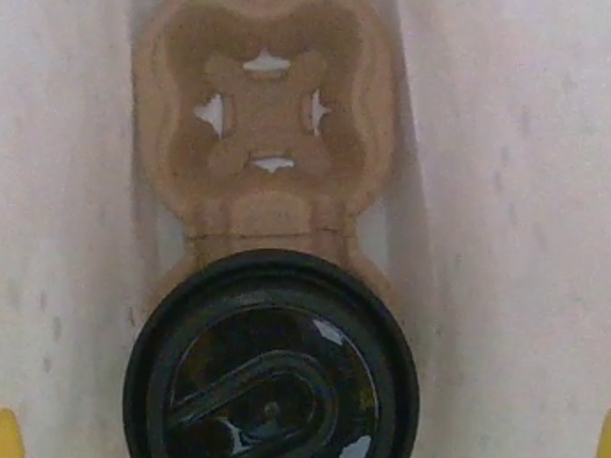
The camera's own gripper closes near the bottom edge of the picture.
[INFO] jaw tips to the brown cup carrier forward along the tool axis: 22 cm
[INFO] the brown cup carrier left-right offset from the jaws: Left 2 cm
